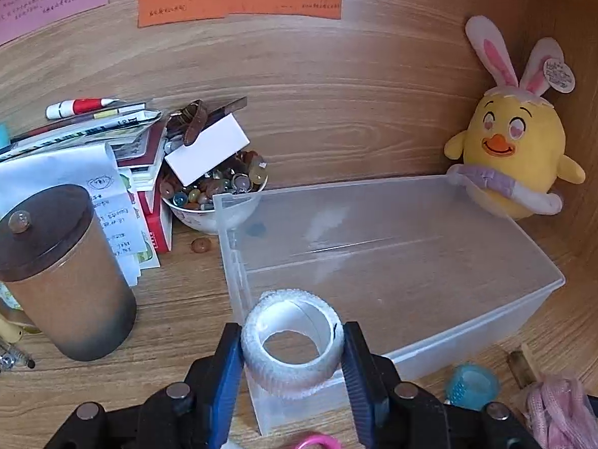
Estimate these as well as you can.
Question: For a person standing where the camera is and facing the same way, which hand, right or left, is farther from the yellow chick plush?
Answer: left

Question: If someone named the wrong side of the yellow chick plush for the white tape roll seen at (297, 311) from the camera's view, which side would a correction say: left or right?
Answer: left

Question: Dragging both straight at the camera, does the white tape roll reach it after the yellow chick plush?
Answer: no

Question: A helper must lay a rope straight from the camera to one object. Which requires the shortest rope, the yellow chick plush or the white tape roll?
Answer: the white tape roll

